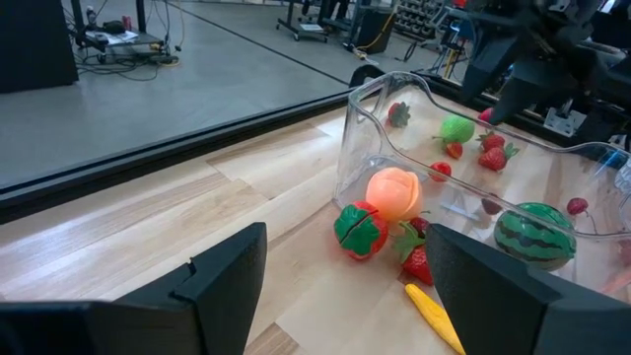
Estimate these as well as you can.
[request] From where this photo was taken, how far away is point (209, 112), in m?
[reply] 1.928
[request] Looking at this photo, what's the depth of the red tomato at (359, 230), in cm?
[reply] 26.4
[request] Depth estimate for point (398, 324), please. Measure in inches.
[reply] 9.7
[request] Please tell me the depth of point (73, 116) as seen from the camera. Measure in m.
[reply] 1.673
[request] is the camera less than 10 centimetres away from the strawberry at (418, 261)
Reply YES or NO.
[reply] NO
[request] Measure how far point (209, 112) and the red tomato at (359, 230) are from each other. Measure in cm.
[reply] 185.8
